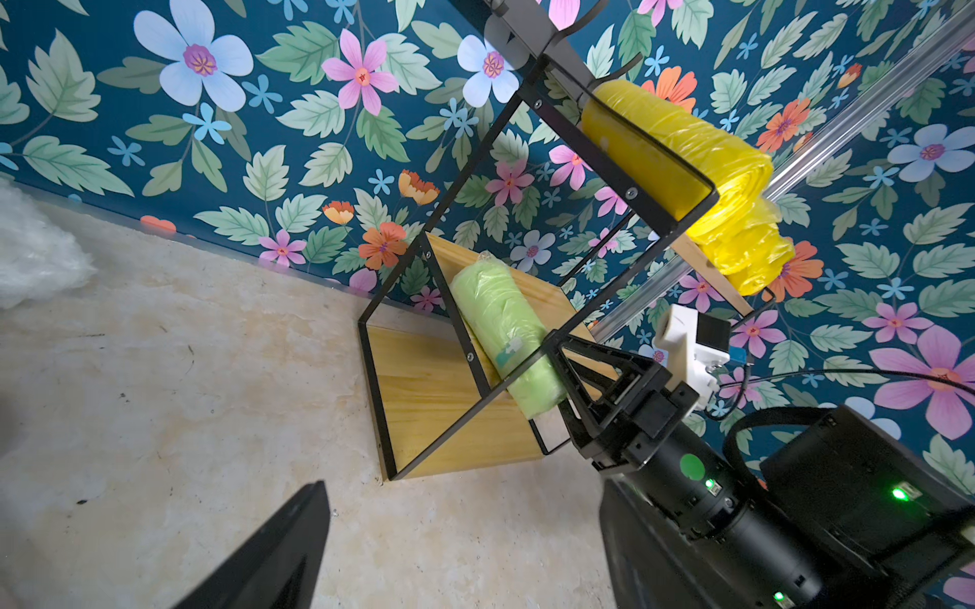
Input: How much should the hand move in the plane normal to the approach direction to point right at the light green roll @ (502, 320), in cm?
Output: right by 2.8, then down by 5.7
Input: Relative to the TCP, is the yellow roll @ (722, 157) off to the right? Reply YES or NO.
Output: YES
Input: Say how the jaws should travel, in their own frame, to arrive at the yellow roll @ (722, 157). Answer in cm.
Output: right by 15.3, then up by 7.1, then forward by 16.0
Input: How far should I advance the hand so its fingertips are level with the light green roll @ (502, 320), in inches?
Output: 7.9
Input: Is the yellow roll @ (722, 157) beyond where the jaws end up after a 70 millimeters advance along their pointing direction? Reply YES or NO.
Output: YES
